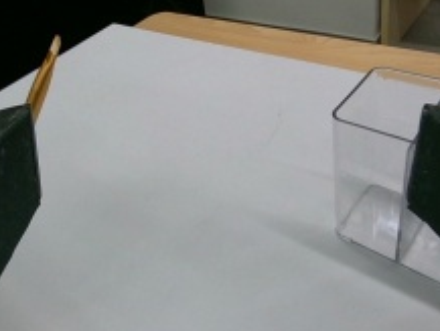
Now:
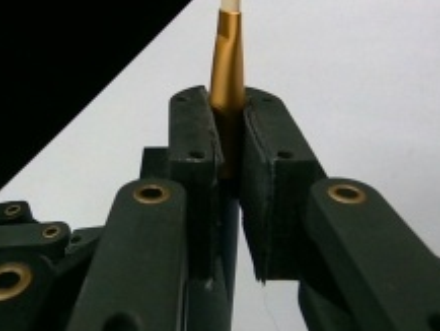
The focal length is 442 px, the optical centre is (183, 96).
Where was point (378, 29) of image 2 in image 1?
[227, 106]
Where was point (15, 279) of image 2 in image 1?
on the gripper
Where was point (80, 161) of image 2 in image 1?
out of view
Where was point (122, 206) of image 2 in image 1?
on the gripper
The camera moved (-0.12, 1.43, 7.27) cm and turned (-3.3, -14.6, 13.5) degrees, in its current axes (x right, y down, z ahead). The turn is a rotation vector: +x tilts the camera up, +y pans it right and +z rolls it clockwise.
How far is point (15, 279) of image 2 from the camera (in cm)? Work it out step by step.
In image 1: it moves with the camera, so can't triangulate
Depth by eye ≈ 5.8 cm
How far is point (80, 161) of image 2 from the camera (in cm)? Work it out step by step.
In image 1: out of view, so can't triangulate
Depth by eye ≈ 43.9 cm
